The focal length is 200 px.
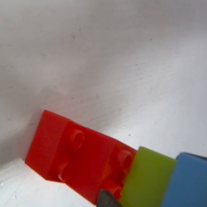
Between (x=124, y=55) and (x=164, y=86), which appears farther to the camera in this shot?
(x=164, y=86)

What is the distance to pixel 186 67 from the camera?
0.26 meters

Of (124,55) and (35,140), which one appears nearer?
(35,140)

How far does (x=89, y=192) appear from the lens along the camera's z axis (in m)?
0.10

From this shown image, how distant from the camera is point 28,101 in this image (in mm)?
101

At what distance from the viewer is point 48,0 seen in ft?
0.33

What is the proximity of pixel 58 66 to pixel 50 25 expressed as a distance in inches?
0.87

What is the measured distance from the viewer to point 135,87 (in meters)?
0.19

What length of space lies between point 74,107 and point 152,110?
4.21 inches

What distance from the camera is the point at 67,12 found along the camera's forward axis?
0.365 feet

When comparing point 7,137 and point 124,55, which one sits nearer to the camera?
point 7,137

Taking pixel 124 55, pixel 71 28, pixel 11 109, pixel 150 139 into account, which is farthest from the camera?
pixel 150 139

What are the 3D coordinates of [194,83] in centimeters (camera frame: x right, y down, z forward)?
(10.2, -2.4, 29.1)

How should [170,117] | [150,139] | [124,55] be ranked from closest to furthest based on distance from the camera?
[124,55]
[150,139]
[170,117]

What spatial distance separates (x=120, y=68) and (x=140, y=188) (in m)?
0.08

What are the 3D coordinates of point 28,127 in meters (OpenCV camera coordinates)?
(-0.041, 0.013, 0.105)

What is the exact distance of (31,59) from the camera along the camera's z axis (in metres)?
0.10

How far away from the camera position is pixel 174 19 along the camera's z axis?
218 millimetres

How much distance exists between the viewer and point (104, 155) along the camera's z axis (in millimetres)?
105

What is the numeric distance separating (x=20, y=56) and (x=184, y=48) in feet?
0.66

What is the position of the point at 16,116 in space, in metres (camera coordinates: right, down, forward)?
(-0.045, 0.007, 0.097)

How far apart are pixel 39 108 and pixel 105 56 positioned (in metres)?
0.06

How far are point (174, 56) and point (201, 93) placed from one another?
105 mm
